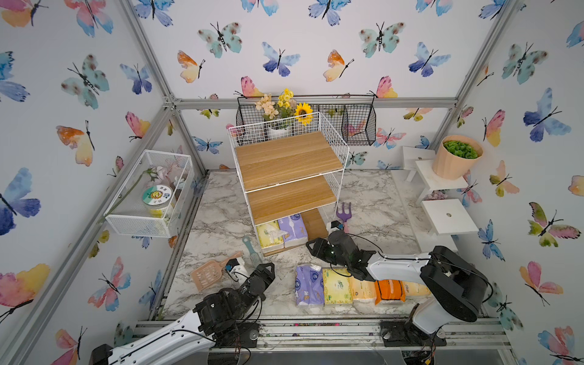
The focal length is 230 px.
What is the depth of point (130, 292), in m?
0.748
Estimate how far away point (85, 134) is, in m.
0.619
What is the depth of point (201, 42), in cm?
79.5
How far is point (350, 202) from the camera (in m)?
1.097
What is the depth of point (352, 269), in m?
0.672
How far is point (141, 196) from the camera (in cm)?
65.8
